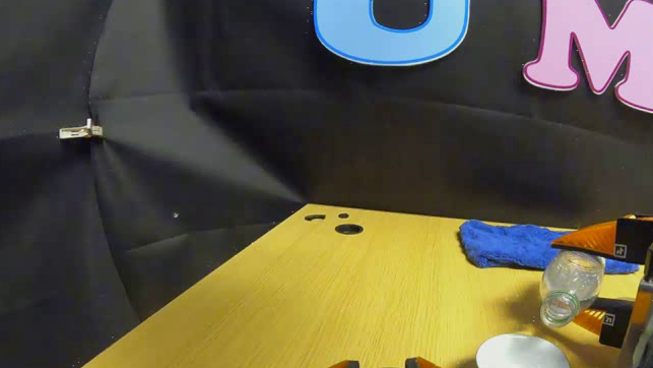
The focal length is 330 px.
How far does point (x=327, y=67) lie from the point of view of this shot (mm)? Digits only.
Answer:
605
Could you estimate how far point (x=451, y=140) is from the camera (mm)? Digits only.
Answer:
598
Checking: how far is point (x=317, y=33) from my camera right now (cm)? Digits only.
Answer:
57.0
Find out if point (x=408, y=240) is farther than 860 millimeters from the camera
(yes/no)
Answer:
no
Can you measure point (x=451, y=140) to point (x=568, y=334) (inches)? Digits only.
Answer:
17.7
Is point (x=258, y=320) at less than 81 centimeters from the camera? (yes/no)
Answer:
yes
